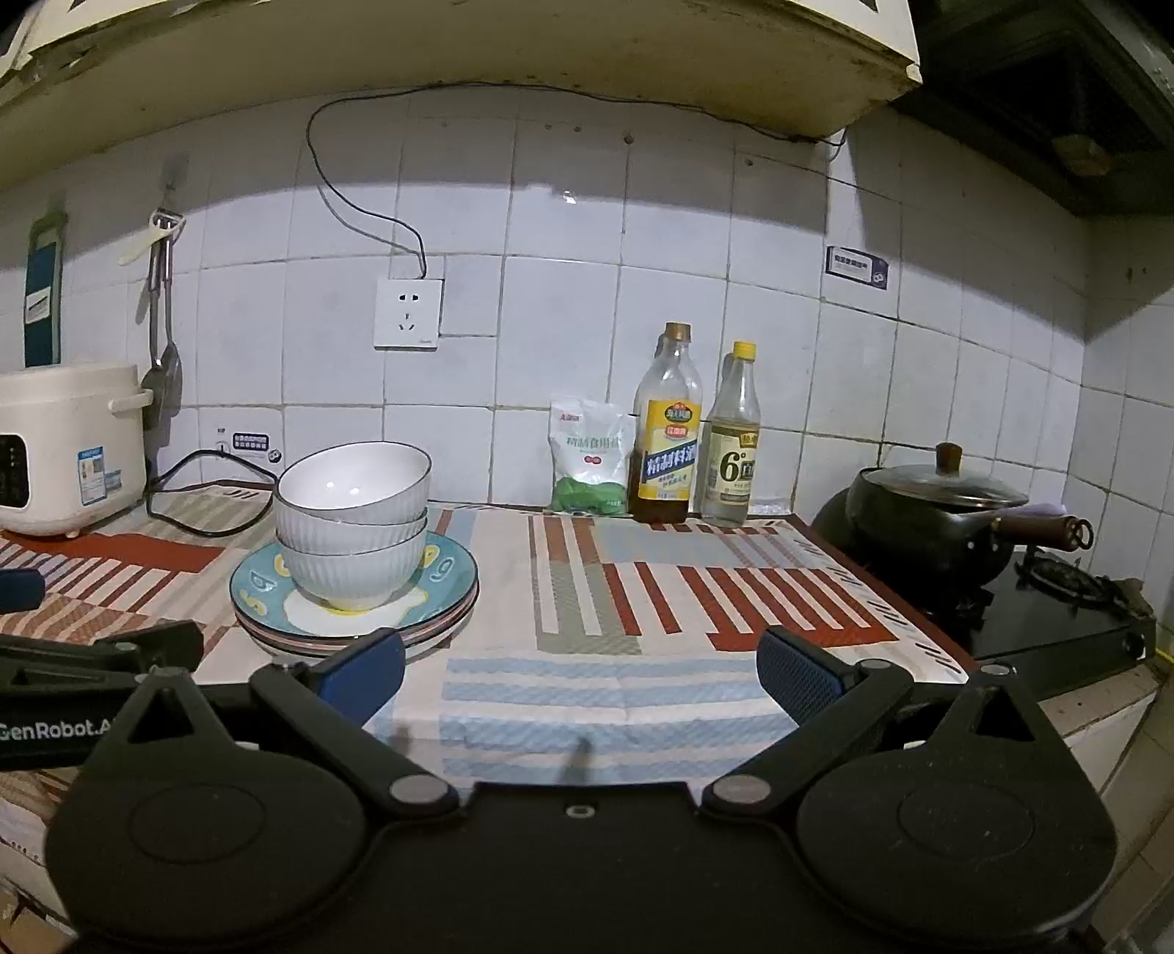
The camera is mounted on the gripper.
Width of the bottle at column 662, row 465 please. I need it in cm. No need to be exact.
The breadth of the bottle at column 662, row 465 is about 8 cm.

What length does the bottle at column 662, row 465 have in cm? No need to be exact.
The real-world length of the bottle at column 662, row 465 comes to approximately 26 cm.

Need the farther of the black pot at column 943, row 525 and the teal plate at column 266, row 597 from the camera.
Comparing the black pot at column 943, row 525 with the teal plate at column 266, row 597, the object at greater depth is the black pot.

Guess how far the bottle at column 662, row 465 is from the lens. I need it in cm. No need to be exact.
In this image, the depth of the bottle at column 662, row 465 is roughly 69 cm.

